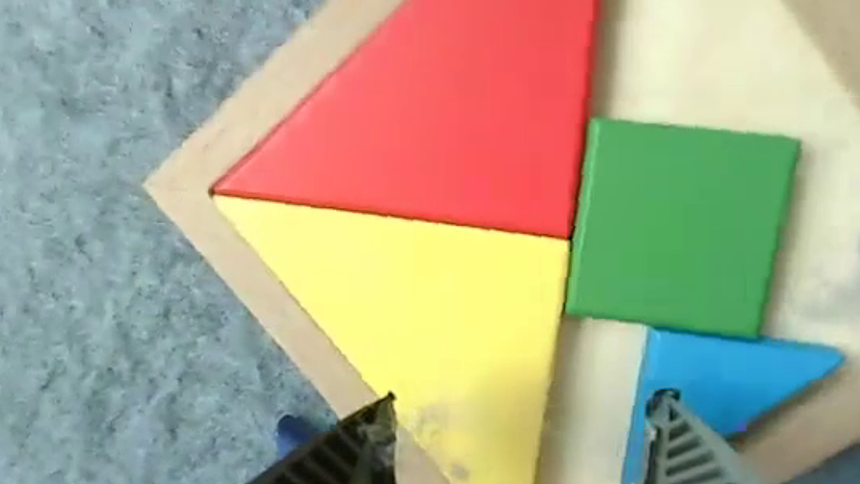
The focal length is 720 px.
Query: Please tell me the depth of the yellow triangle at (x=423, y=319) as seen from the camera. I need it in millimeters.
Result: Maybe 141mm.
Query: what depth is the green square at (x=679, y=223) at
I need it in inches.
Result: Roughly 5.1in from the viewpoint.
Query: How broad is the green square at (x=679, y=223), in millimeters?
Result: It's about 36mm across.
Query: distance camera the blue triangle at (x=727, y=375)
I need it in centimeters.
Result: I'd say 13.5cm.
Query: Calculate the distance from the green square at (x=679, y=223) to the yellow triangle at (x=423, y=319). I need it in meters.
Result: It comes to 0.051m.
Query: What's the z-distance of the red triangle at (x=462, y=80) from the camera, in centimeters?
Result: About 12.9cm.
